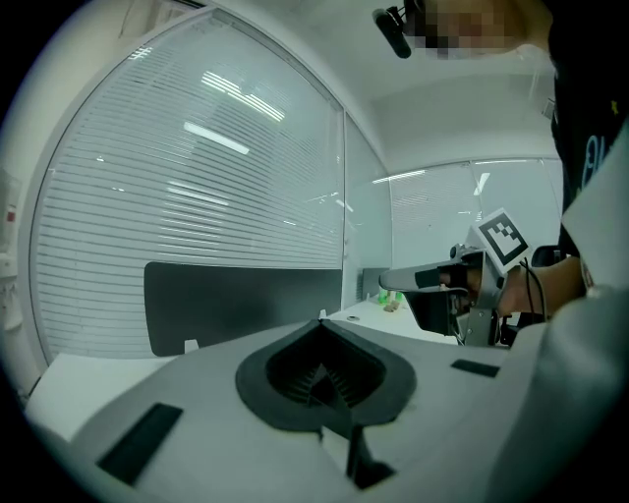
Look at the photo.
Depth-wise, of the point at (203,327) and the point at (361,292), the nearer is the point at (203,327).
Seen from the camera, the point at (430,232) lies at a depth of 157 cm.
The real-world distance between the point at (419,334) and the point at (196,241) is approximately 85 cm.
The distance from the camera to the point at (271,232) is 53 cm.
The camera depth at the point at (196,241) is 34 cm.
From the viewpoint of this photo, the point at (419,334) is 48 cm away.
Between the point at (203,327) and the point at (361,292), the distance is 99 cm.
Measured in 3D, the distance from the point at (430,232) to the point at (271,232) is 190 cm.
